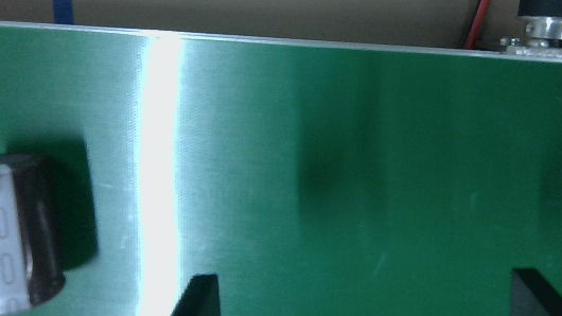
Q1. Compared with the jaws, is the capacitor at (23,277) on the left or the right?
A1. left

